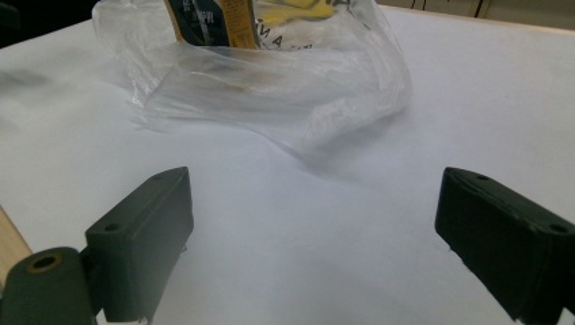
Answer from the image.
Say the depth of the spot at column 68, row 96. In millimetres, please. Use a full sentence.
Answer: The estimated depth of the spot at column 68, row 96 from the camera is 346 mm.
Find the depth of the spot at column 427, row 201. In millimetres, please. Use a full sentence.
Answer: The distance from the camera to the spot at column 427, row 201 comes out to 201 mm.
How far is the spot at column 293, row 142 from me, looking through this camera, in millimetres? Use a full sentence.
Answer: In this image, the depth of the spot at column 293, row 142 is roughly 253 mm.
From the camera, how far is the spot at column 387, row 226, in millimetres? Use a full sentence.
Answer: Seen from the camera, the spot at column 387, row 226 lies at a depth of 190 mm.
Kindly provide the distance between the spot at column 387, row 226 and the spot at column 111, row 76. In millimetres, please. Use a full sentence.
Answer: The real-world distance between the spot at column 387, row 226 and the spot at column 111, row 76 is approximately 370 mm.
